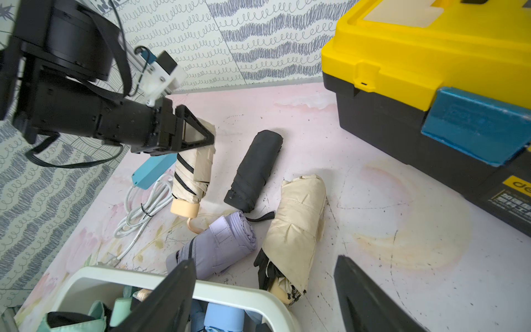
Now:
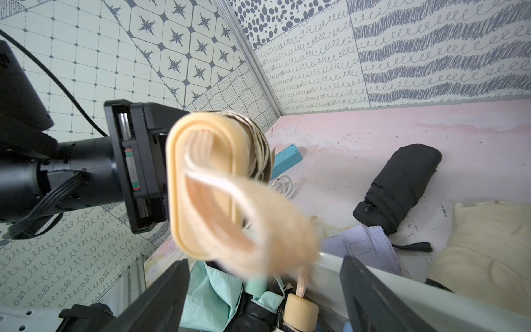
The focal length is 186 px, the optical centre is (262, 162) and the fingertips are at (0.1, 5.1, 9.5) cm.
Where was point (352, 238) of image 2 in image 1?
[217, 229]
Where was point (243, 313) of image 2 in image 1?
out of view
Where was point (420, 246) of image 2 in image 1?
[268, 216]
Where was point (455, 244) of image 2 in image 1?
[276, 217]
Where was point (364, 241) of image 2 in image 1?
[226, 229]
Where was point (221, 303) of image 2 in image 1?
out of view
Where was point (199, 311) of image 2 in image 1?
out of view
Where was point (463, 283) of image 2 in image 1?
[272, 248]
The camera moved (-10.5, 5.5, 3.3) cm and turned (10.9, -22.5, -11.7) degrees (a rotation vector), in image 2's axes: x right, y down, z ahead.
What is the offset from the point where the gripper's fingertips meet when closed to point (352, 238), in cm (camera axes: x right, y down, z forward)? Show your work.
Same point in image 1: (217, 229)
Lens distortion: small
Without the rotation = (217, 229) rotated by (-10.9, 22.5, 11.7) degrees = (273, 266)
Disparity in x = 273 - 352 = -79 px
Pixels from centre = 273 - 262 = 11 px
Depth = (focal length * move right - pixels from centre * move ahead) / disparity = (186 * (-10.5) - 11 * 3.3) / (-79) = (-1953 - 36.3) / (-79) = -1989.3 / (-79) = 25.2 cm
Right of the camera ~ 12.2 cm
Down from the camera ~ 9.6 cm
Offset = (right, down, depth) - fingertips = (12.2, 9.6, 25.2) - (0.1, 5.1, 9.5) = (12.1, 4.5, 15.7) cm
Would closing now pinch that exact spot? no
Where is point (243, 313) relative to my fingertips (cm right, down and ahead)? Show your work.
Same point in image 1: out of view, so can't triangulate
Depth ~ 18.9 cm
Right of the camera ~ -1.9 cm
Down from the camera ~ 14.4 cm
Offset = (right, down, depth) - fingertips = (-1.9, 14.4, 18.9) - (0.1, 5.1, 9.5) = (-2.0, 9.3, 9.4) cm
Would closing now pinch that exact spot? no
